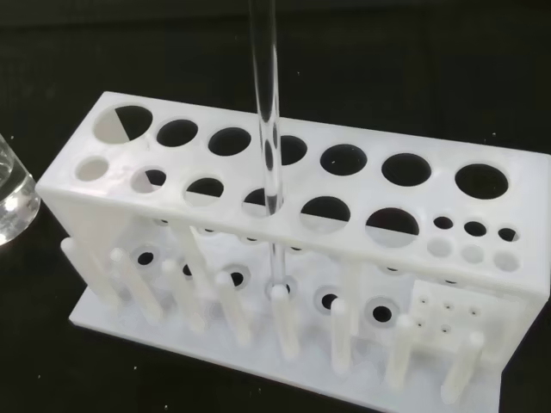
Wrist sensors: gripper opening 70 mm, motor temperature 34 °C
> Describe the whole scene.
A white rack with rows of round holes and upright pegs stands on a black surface. A clear, slender tube or rod stands upright in one of its holes. Part of a transparent container shows at the left edge.
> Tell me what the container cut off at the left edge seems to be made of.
Clear glass or plastic
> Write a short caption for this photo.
White test tube rack on a dark surface
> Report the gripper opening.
The gripper opening is 70 mm.
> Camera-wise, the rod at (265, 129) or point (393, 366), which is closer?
The rod at (265, 129).
